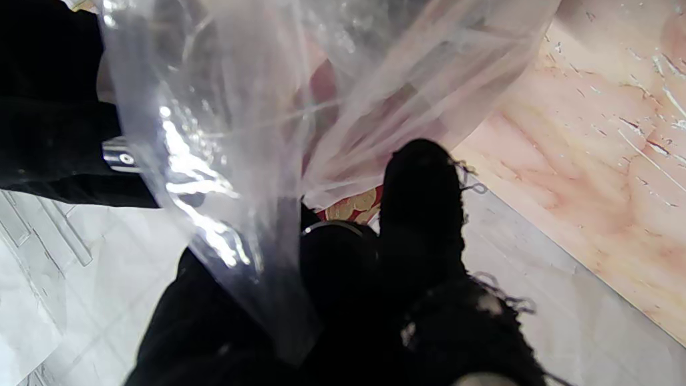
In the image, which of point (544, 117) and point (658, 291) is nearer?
point (544, 117)

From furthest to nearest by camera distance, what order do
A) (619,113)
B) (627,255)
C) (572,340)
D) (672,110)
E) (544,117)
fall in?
1. (572,340)
2. (627,255)
3. (544,117)
4. (619,113)
5. (672,110)

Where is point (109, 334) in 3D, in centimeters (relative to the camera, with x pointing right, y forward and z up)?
(-34.5, 52.3, -20.9)

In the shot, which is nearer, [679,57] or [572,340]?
[679,57]

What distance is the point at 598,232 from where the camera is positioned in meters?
0.369

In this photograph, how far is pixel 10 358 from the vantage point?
20.80 inches

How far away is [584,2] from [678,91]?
0.063m

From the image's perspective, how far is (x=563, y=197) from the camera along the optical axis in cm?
36.6

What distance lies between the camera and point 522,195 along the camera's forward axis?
1.453 ft

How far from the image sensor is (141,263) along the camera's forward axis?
1.776ft

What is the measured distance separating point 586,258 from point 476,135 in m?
0.217

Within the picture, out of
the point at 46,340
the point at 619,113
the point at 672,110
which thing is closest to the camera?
the point at 672,110

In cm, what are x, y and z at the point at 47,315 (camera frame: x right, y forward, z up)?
(-45.1, 53.9, -18.7)

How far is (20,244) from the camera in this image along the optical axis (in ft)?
1.872

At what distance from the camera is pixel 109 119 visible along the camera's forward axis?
0.375 ft

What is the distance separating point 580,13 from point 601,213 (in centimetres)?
22.0

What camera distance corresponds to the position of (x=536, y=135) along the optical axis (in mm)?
308

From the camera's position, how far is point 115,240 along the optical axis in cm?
55.4

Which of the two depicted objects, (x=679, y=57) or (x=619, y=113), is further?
(x=619, y=113)

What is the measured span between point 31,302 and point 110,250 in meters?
0.149

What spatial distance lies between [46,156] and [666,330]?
2.058 ft

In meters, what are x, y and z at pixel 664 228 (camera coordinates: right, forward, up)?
(0.245, 0.277, -0.027)

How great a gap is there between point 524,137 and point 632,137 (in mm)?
103
